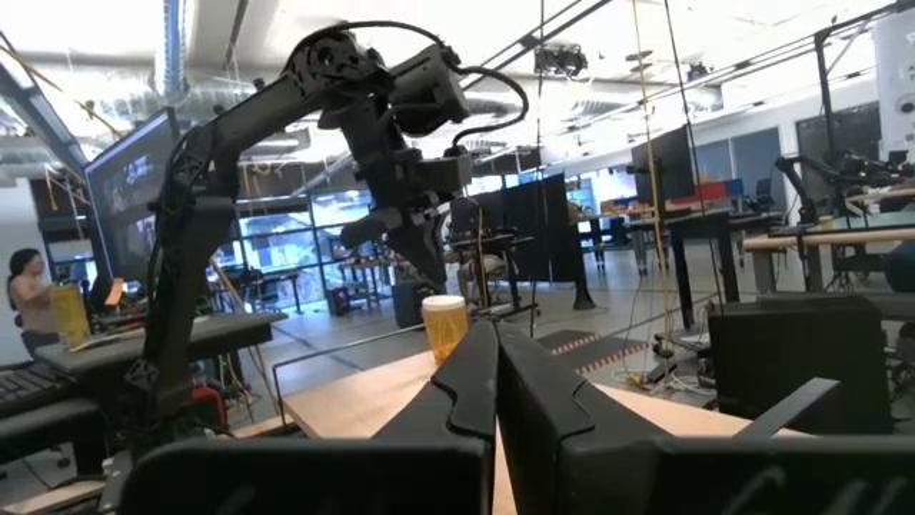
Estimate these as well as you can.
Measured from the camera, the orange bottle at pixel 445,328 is 48.4 cm away.
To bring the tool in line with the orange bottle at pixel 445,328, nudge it left.
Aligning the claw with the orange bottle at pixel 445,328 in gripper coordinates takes 2.0 cm left and 18.1 cm down.
